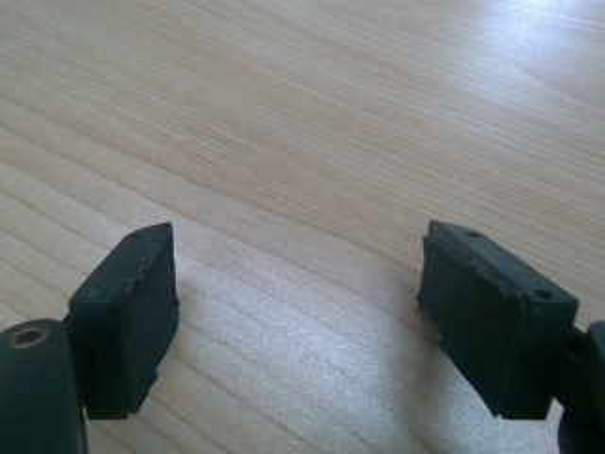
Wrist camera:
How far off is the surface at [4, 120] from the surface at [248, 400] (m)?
0.125 m
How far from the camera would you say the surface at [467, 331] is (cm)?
8.0 cm
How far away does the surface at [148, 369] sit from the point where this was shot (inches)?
2.8 in
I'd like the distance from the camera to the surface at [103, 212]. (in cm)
11.7 cm
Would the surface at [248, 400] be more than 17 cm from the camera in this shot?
no
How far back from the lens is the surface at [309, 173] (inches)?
5.1 in
